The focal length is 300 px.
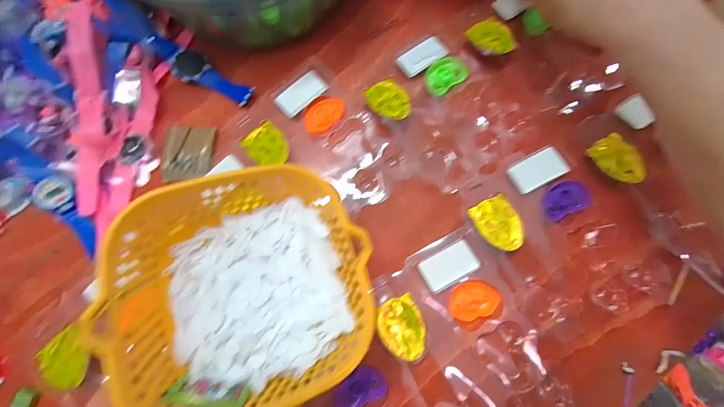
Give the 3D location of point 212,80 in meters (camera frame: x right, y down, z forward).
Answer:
(-0.172, -0.142, 0.351)

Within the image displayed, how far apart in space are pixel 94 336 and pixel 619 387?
1.312 ft

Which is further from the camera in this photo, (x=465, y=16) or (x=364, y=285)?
(x=465, y=16)

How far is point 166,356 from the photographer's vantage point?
0.21m

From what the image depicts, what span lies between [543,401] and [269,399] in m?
0.23

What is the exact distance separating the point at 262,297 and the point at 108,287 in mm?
95

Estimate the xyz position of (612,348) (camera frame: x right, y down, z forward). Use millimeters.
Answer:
(229, 133, 278)

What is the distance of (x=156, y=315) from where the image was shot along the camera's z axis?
215 millimetres

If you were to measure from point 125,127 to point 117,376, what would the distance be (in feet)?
0.89

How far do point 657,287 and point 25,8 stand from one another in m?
0.68

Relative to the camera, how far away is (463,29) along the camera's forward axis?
0.35 m

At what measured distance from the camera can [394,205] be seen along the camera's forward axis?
1.025 feet

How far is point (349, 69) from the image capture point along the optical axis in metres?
0.35

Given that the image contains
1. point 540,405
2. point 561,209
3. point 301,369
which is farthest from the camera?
point 561,209

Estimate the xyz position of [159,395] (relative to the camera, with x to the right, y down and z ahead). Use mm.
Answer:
(-125, 119, 188)

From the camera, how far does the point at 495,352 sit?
0.27 m

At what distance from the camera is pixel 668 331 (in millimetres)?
279

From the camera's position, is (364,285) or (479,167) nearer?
(364,285)

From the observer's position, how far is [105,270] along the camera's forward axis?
184 mm

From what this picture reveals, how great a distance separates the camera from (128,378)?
0.18m

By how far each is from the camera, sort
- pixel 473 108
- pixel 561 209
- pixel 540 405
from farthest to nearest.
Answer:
pixel 473 108, pixel 561 209, pixel 540 405

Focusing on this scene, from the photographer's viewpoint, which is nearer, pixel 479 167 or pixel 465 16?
pixel 479 167

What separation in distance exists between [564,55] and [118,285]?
44.4 centimetres
